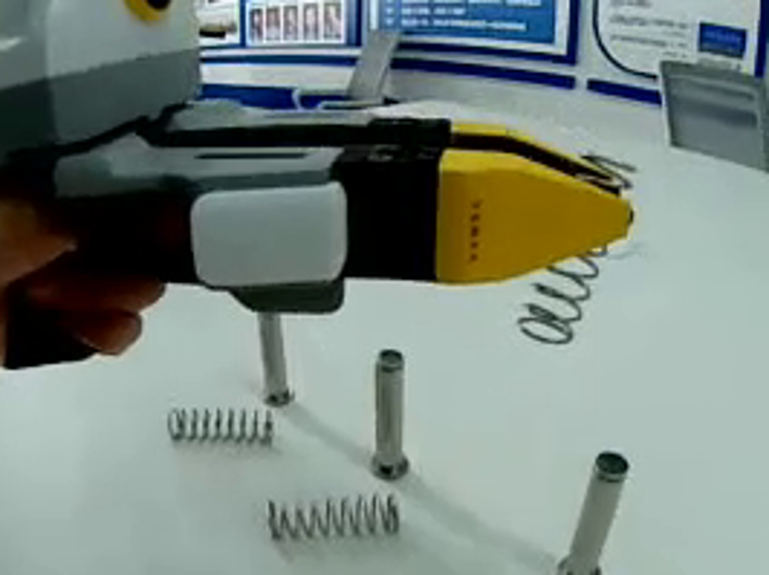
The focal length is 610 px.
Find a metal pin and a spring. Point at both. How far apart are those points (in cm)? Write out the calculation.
Metal pin: at (576, 573), depth ≈ 20.6 cm
Spring: at (371, 515), depth ≈ 23.4 cm
Difference across the image ≈ 7.8 cm
Depth difference = 23.4 - 20.6 = 2.8 cm
Straight-line distance = sqrt(difference across the image^2 + depth difference^2) = sqrt(7.8^2 + 2.8^2) = 8.3 cm
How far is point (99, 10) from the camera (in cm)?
11.0
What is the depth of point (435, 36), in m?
2.57
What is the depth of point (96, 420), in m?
0.29
